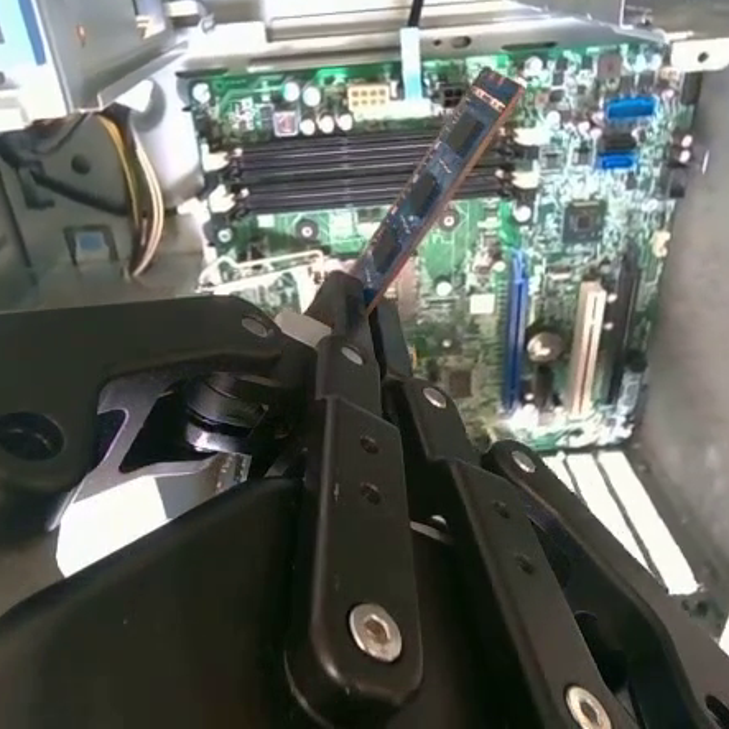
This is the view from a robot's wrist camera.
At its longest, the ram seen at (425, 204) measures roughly 56 mm.
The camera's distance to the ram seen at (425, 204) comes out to 146 mm.
